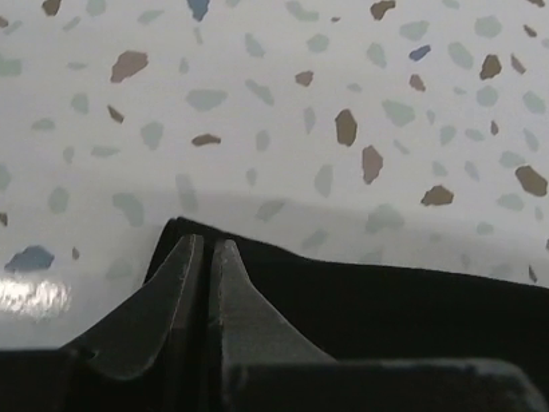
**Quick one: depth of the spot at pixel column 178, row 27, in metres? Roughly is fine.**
Around 0.26 metres.

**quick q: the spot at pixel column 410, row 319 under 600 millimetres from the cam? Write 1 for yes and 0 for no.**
1

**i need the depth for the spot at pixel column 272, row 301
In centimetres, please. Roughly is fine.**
Around 24 centimetres.

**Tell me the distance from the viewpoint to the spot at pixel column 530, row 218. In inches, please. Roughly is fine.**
Around 12 inches.

